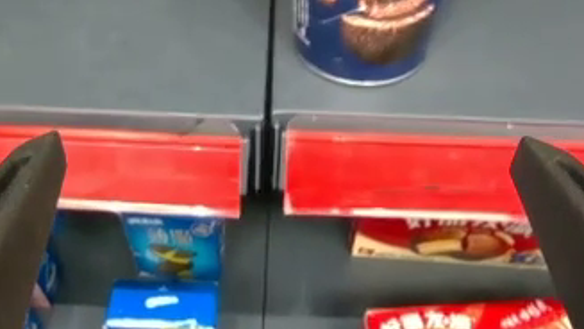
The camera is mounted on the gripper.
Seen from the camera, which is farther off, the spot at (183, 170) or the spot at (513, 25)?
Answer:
That would be the spot at (513, 25).
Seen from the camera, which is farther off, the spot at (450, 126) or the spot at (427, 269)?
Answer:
That would be the spot at (427, 269).
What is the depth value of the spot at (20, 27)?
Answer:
Looks like 304 mm.
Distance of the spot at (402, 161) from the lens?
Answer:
Estimated at 268 mm.
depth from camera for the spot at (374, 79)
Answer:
I'd estimate 281 mm.
